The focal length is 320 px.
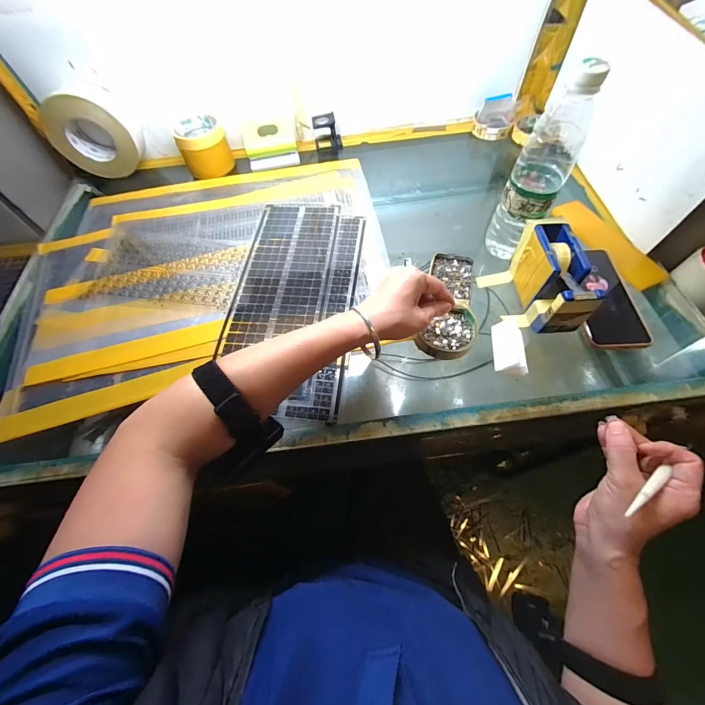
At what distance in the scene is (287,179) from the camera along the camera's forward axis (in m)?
0.627

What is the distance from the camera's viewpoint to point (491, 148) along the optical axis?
26.83 inches

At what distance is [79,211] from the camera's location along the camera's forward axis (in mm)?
635

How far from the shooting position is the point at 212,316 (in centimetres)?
45.8

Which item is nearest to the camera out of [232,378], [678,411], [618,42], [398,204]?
[232,378]

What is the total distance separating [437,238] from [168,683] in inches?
32.28

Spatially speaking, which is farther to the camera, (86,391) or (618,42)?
(618,42)

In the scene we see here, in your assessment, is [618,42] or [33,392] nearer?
[33,392]

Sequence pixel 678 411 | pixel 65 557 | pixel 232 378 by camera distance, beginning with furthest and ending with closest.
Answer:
pixel 678 411 → pixel 232 378 → pixel 65 557

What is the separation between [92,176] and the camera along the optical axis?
0.656m

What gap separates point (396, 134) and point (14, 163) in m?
0.901

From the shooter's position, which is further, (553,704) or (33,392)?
(33,392)

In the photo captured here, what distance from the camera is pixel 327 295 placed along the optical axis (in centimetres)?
46.4

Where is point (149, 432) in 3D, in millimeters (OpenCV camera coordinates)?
(-147, 58, 230)

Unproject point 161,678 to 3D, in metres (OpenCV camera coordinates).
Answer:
(-0.104, 0.179, 0.174)

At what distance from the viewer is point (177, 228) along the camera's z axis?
55.8cm

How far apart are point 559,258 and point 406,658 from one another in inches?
16.28

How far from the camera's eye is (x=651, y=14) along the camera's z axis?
0.443 metres

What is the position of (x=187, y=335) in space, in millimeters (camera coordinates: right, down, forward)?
(-231, -24, 444)

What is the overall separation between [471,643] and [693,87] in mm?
655

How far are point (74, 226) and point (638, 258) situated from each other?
0.972 m

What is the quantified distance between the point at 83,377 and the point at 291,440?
0.310m

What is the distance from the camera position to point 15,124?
0.737m
